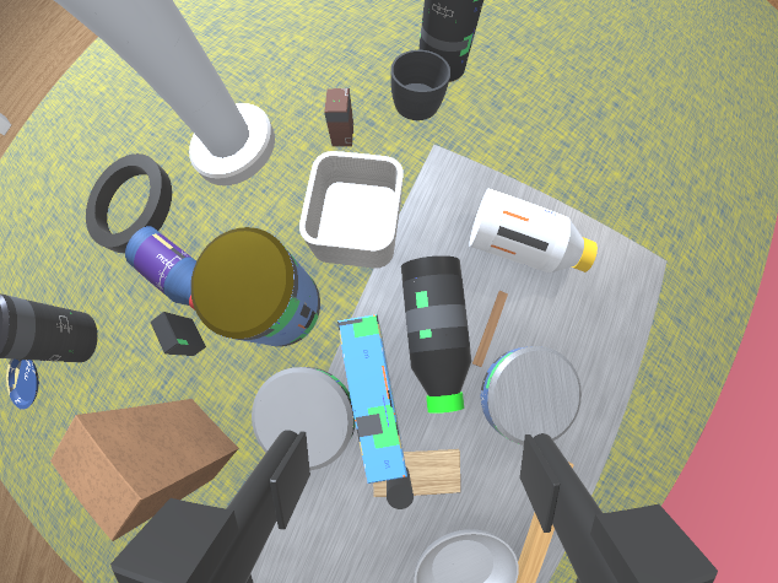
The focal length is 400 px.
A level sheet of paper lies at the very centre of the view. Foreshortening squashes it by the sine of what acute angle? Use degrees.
80
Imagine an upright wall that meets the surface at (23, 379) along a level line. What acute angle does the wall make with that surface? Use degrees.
90
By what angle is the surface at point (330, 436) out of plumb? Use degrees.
90
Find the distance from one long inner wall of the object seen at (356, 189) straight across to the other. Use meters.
0.066
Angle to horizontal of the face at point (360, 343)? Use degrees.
0
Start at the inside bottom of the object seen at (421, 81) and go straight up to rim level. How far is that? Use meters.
0.048
